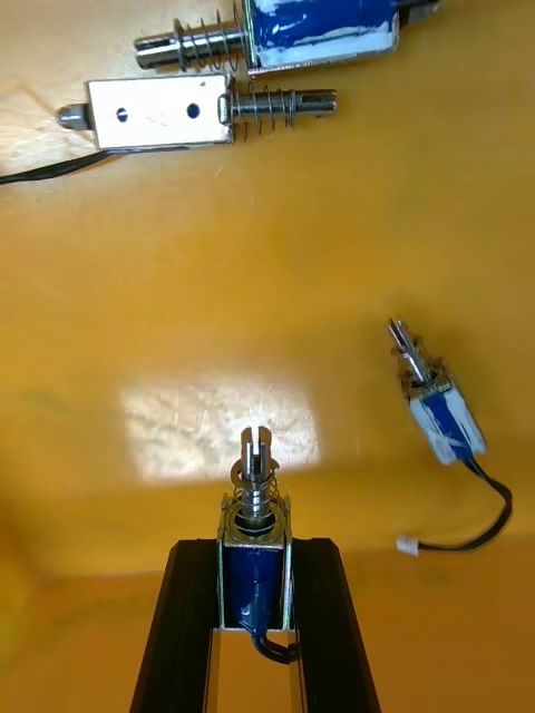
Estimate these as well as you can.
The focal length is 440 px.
Between the surface at (424, 32) and the surface at (283, 291), the distance is 6.8cm.
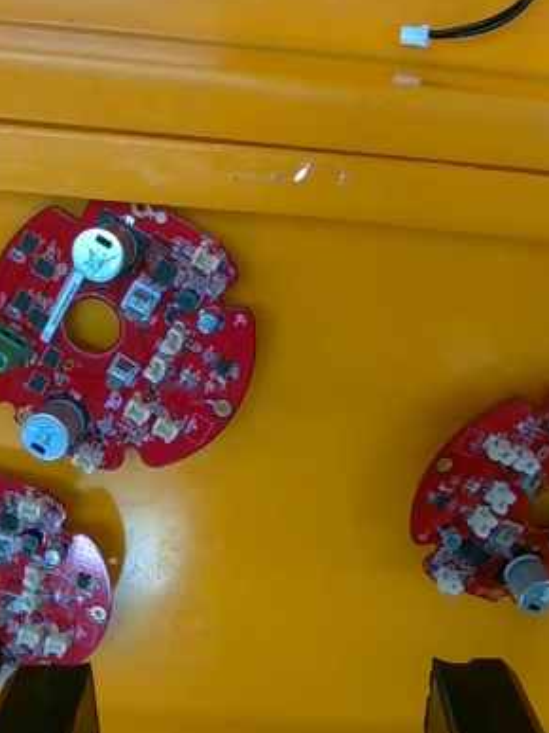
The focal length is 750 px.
Between the surface at (462, 288) and the surface at (88, 605), the distance is 17.7cm.
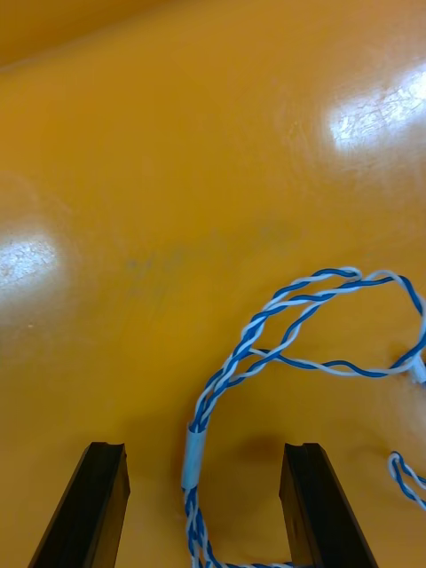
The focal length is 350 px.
Between the surface at (172, 508) and the surface at (311, 503), the distance is 5.3cm.
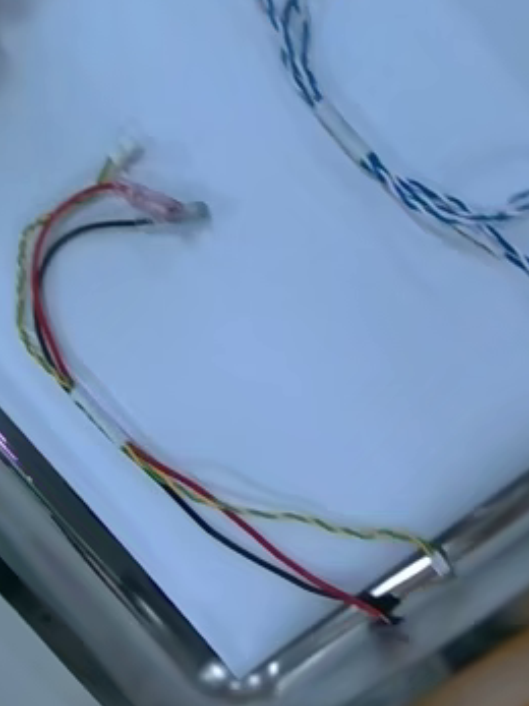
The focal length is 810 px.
Between the surface at (466, 326) and the surface at (300, 3), the distance is 9.9cm.
